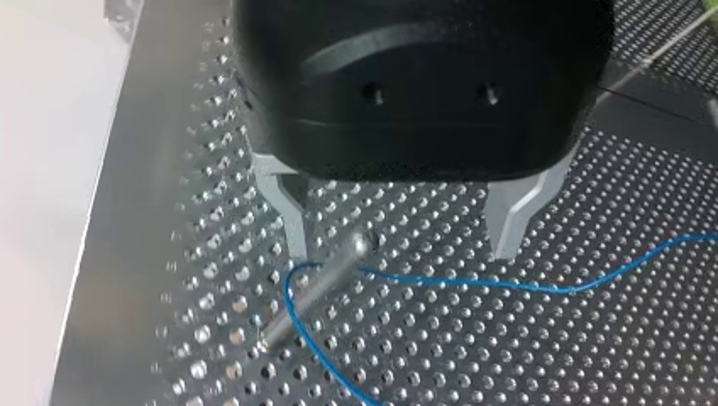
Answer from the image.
### Report the depth value at the spot at [566, 273]. In cm, please. Reply in plain English.
Depth: 45.1cm.

### As seen in the photo, which lies farther from the camera: the spot at [403, 347] or the plain post at [327, 276]? Reply in plain English.
I think the spot at [403, 347].

### At what distance from the camera does the spot at [351, 244] appear, in cm? Reply in plain English.
Maybe 20.2cm.

### What's the range from the camera to the spot at [454, 283], in cm? Reply in plain English.
Approximately 39.7cm.

